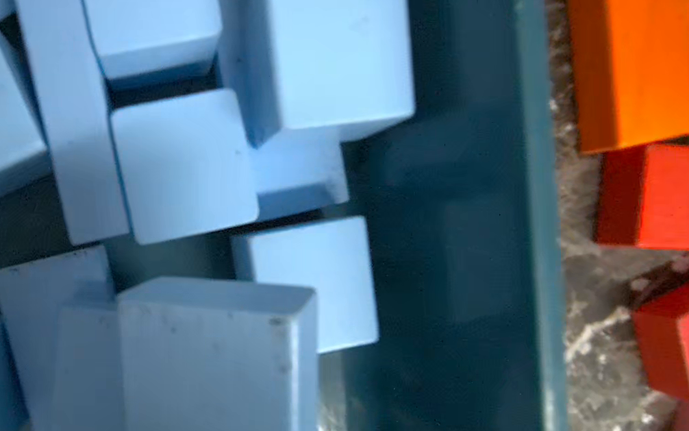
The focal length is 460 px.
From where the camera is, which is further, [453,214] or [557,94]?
[557,94]

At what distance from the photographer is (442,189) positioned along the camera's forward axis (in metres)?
0.11

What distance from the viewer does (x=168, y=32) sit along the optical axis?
10.2 cm

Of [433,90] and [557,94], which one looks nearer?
[433,90]

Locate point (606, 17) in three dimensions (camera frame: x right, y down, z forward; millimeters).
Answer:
(72, -53, 170)

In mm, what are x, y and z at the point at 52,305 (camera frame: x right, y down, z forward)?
(-74, 21, 103)

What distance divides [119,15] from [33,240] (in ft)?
0.21

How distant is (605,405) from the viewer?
0.619ft

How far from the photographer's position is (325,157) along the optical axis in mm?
130

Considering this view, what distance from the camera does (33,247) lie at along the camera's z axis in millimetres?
114

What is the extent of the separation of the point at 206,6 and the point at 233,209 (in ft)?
0.14

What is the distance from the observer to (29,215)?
0.11 meters

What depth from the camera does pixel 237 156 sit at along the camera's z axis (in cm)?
10.7

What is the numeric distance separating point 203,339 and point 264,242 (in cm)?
4.8

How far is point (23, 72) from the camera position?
10.2 cm

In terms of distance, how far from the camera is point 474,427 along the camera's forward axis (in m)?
0.11

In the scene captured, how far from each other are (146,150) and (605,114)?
0.464 ft

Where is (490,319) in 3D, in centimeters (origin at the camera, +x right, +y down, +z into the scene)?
(2.8, 2.0, 10.3)

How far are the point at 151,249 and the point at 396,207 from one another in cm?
6.9

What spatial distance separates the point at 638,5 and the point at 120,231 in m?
0.16

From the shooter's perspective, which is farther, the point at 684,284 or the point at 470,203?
the point at 684,284

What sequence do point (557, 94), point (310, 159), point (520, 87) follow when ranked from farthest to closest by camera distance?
point (557, 94) > point (310, 159) > point (520, 87)

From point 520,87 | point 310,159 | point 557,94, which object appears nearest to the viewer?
point 520,87
